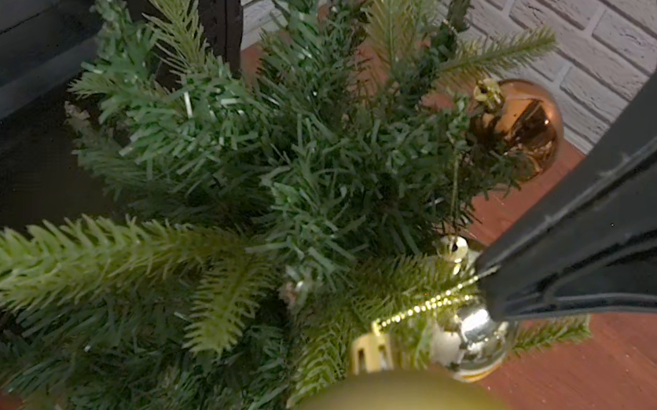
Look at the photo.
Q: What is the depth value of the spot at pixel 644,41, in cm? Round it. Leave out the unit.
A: 66
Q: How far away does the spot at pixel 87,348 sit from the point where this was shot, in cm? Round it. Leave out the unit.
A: 26
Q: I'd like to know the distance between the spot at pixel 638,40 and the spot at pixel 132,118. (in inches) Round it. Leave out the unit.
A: 28
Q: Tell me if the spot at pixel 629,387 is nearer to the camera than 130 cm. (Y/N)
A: Y
